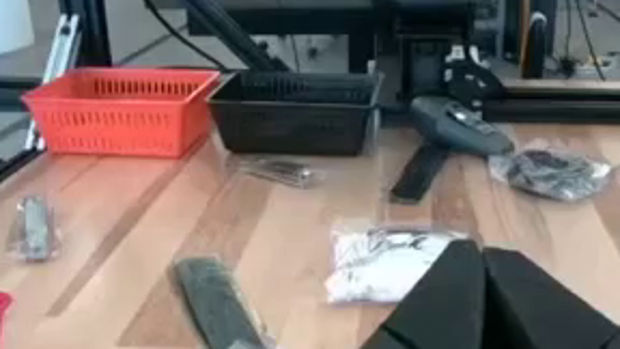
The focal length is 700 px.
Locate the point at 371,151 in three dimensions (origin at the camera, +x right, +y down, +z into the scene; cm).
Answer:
(6.0, -2.2, 66.2)

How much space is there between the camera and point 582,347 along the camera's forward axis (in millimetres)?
66

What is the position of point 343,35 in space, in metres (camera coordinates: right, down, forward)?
(0.058, -0.229, 1.150)

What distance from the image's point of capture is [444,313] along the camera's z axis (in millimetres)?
76

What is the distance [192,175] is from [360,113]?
15.6cm

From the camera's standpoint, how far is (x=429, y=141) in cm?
67.1

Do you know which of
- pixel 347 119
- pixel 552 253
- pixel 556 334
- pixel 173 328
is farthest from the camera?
pixel 347 119

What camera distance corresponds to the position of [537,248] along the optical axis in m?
0.48

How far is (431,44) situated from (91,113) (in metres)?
0.33

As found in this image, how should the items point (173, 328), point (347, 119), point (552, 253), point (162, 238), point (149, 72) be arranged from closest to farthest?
point (173, 328)
point (552, 253)
point (162, 238)
point (347, 119)
point (149, 72)

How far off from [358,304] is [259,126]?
0.868 feet

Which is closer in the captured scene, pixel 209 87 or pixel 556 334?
pixel 556 334

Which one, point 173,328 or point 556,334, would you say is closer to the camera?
point 556,334

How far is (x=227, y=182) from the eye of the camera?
2.003ft

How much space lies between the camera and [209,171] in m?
0.63

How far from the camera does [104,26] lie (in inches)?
30.52

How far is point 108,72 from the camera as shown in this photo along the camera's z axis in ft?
2.44

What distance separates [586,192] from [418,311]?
0.52m

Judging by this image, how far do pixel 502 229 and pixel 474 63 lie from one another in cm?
26.9

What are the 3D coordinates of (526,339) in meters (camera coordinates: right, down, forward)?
(0.023, 0.017, 0.071)

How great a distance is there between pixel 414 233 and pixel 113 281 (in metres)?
0.20

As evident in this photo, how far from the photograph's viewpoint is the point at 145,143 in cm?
66.0

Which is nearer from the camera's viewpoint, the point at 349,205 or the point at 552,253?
the point at 552,253
